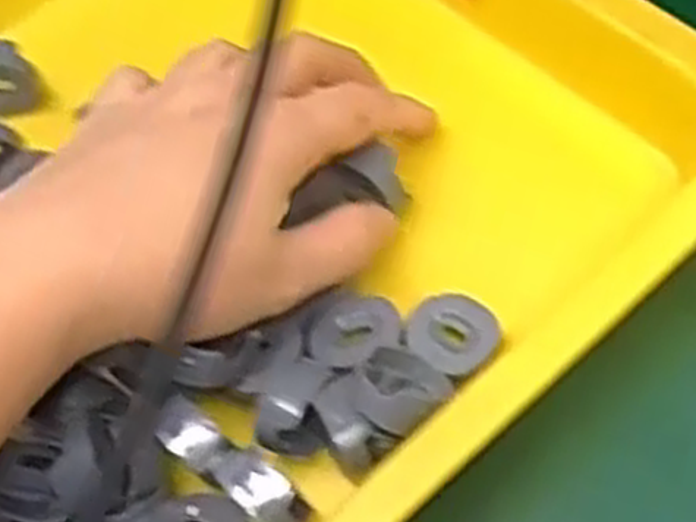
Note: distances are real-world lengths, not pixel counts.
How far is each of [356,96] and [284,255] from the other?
64 millimetres

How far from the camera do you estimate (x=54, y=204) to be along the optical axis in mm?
307

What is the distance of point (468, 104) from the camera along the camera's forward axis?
1.334ft

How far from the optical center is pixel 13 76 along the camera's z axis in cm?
44.6

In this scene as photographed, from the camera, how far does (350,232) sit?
346mm

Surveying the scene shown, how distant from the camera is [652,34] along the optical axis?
1.188ft

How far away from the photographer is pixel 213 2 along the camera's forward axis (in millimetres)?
490

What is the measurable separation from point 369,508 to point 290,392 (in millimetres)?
50

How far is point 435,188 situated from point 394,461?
0.386 ft

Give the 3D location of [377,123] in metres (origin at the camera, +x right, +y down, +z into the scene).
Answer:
(0.009, -0.042, 0.361)

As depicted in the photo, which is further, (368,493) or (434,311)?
(434,311)

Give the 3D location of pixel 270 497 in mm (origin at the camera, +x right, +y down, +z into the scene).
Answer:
(-21, 64, 315)

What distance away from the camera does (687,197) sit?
0.331 m

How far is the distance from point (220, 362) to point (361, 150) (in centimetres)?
7.9

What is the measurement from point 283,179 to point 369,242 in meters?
0.037

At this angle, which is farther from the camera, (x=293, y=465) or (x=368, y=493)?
(x=293, y=465)

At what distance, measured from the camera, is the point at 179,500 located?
1.078 feet

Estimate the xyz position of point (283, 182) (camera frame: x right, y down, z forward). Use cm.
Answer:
(-1.8, -2.2, 33.0)

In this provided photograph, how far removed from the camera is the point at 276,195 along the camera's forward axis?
1.074ft

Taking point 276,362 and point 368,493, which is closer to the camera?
point 368,493
